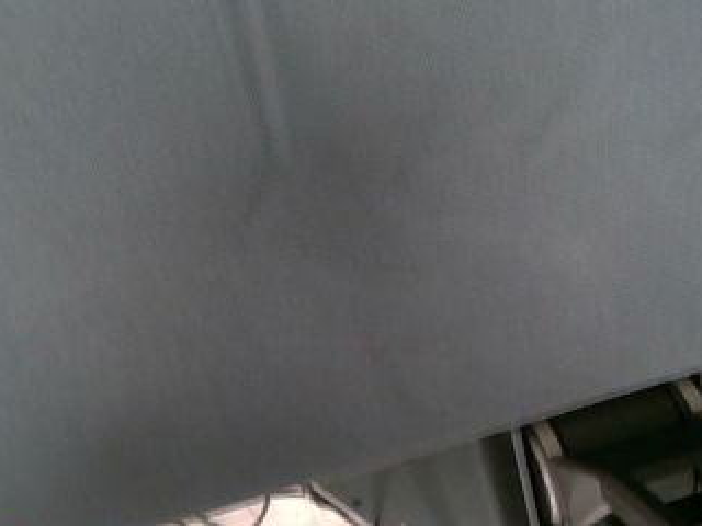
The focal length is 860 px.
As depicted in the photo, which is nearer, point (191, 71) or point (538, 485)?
point (191, 71)

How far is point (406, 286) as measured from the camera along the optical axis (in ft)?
0.527

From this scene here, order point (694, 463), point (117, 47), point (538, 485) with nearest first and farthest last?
1. point (117, 47)
2. point (694, 463)
3. point (538, 485)

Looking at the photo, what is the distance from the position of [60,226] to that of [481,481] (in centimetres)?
72.8

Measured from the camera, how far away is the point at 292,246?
6.11 inches

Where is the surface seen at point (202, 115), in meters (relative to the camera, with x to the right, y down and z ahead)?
(-0.024, -0.024, 0.146)

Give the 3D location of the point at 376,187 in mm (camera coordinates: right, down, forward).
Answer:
(5, -13, 154)

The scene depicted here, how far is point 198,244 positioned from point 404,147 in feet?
0.131

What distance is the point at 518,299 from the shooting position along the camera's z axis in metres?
0.165

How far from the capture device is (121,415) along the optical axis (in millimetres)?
161

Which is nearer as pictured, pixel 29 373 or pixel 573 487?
pixel 29 373

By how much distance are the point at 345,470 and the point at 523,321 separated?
47 millimetres

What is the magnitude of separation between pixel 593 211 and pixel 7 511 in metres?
0.127

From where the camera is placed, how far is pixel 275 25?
143 mm

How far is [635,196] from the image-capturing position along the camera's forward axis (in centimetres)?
16.1

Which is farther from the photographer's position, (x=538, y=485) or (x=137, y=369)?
(x=538, y=485)

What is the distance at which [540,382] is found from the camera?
170mm

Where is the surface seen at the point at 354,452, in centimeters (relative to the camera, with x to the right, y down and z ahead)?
(0.1, 3.8, 17.0)

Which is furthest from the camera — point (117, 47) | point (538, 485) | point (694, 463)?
point (538, 485)

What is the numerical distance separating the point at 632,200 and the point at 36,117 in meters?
0.106

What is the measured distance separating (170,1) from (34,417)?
78 mm

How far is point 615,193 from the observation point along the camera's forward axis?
0.526 ft

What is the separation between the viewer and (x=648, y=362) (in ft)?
0.567
